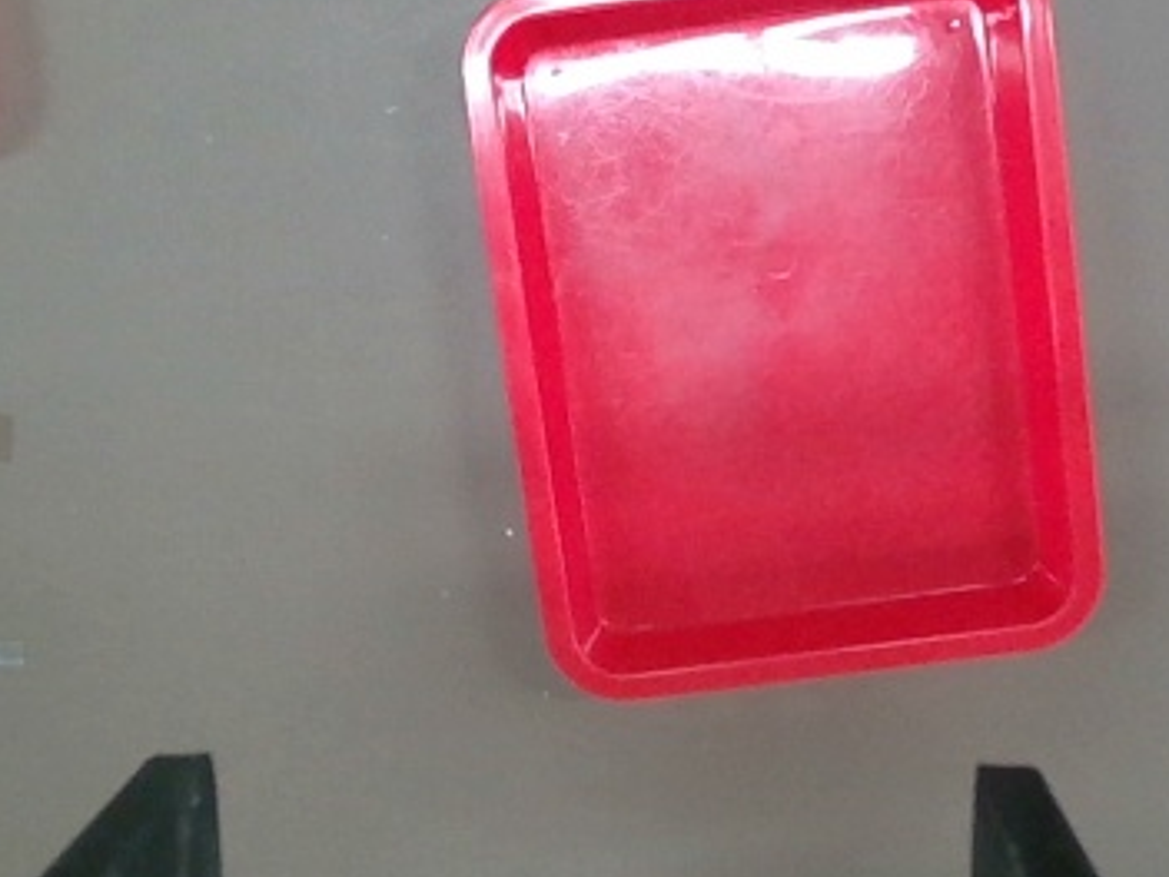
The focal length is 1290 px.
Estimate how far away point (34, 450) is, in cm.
62.6
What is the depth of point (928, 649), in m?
0.60
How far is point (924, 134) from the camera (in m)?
0.60
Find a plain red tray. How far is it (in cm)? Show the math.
Location: (775, 177)
Endpoints: (506, 353), (1073, 280)
Apparent size = √((1073 - 506)² + (353 - 280)²) = 572 px
Real size ≈ 26.1 cm
Distance from the camera = focal length × real size / apparent size = 1290 × 26.1 / 572 = 58.9 cm
